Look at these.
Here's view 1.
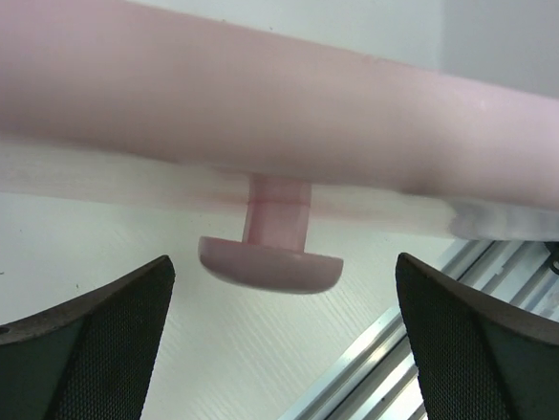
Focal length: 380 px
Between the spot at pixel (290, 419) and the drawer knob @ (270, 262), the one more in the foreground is the drawer knob @ (270, 262).
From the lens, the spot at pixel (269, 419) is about 28.5 centimetres away.
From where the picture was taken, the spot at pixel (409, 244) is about 33.5 centimetres away.
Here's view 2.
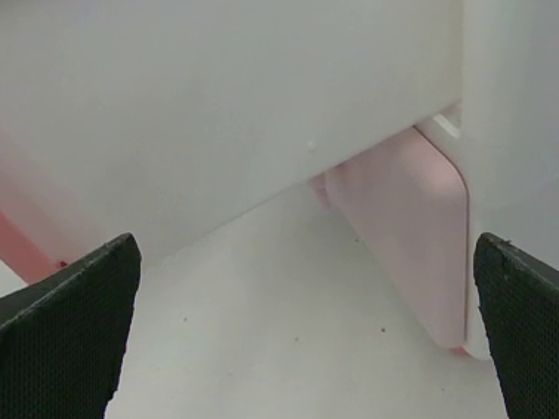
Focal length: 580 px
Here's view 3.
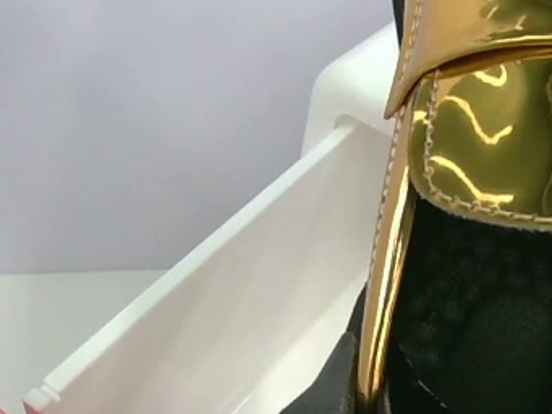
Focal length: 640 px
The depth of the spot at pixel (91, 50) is 61.6 centimetres.
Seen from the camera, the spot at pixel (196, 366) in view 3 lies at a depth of 32.1 centimetres.
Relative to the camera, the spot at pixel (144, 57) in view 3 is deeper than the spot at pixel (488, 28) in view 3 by 53.2 centimetres.
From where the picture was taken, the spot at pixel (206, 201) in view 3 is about 76.5 centimetres away.
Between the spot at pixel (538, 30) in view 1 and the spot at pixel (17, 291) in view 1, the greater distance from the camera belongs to the spot at pixel (538, 30) in view 1.
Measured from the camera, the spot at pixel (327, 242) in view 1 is 31.6 centimetres away.
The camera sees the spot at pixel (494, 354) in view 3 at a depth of 13.5 centimetres.
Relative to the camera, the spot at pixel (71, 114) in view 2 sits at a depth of 20.6 centimetres.
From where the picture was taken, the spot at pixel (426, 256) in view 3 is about 13.9 centimetres away.
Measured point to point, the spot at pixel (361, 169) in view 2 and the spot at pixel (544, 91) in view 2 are 16.2 centimetres apart.
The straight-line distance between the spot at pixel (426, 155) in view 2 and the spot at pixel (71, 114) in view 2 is 17.9 centimetres.
